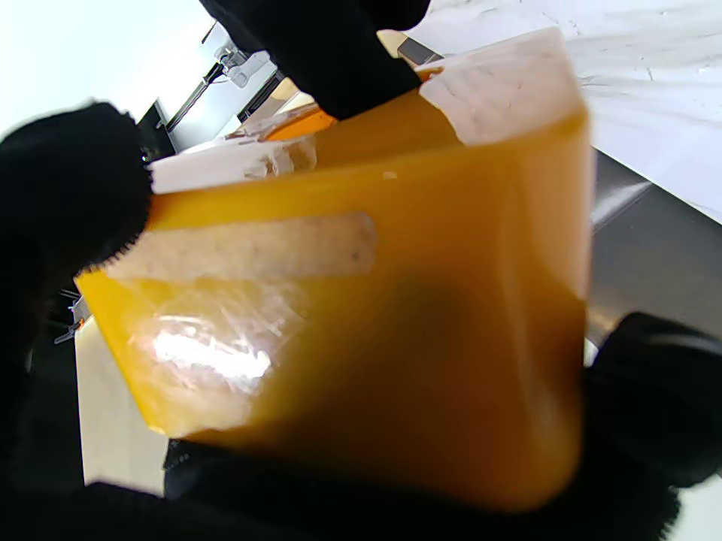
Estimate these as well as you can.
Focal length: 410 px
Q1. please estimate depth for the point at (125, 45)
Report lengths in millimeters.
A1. Close to 997mm.

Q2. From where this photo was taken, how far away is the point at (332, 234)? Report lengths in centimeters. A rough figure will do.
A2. The camera is 6cm from the point at (332, 234).

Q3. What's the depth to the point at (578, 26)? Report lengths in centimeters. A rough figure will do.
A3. Around 40cm.

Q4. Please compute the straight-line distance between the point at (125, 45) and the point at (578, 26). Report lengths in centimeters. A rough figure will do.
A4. approx 106cm

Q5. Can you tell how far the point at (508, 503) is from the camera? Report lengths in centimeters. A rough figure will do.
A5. Around 7cm.

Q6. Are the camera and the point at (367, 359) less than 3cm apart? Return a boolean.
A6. False

